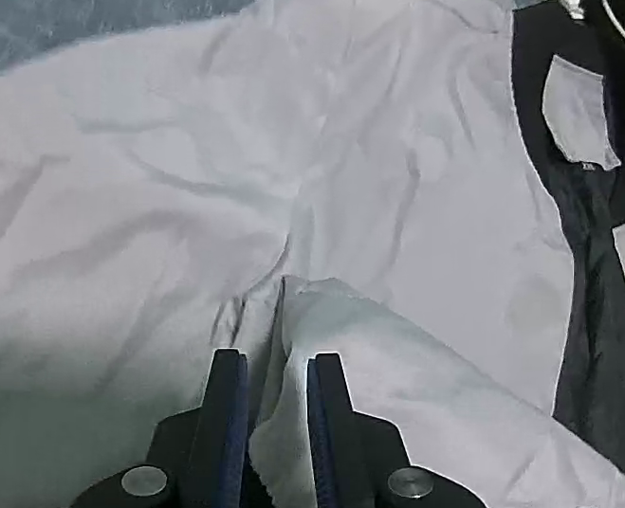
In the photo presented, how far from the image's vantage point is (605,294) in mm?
344

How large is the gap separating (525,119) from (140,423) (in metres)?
0.30

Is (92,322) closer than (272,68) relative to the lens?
Yes

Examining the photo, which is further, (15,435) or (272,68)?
(272,68)

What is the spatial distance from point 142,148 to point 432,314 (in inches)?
5.86

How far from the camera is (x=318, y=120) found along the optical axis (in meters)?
0.28

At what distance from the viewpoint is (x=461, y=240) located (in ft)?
0.94

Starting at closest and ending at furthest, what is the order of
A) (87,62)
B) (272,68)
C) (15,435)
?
(15,435) → (87,62) → (272,68)

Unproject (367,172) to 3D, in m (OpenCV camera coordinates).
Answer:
(0.026, -0.038, 0.275)

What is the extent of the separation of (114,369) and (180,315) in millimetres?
33

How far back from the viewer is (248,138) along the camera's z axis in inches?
9.96

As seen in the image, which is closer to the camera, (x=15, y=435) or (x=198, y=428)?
(x=198, y=428)

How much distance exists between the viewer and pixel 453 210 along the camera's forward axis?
0.29 meters

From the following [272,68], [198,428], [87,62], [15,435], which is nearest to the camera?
[198,428]

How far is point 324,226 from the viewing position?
264 mm

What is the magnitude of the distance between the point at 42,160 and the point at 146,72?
0.206 feet

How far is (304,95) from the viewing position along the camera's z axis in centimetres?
27.7

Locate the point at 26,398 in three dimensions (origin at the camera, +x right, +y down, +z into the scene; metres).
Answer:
(-0.096, 0.051, 0.179)

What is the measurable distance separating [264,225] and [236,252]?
0.02m

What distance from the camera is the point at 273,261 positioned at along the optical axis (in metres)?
0.24

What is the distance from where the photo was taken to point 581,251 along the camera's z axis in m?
0.35

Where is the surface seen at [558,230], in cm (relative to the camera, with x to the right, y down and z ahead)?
(15.3, -1.2, 34.3)

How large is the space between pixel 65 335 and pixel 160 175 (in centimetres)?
7.1
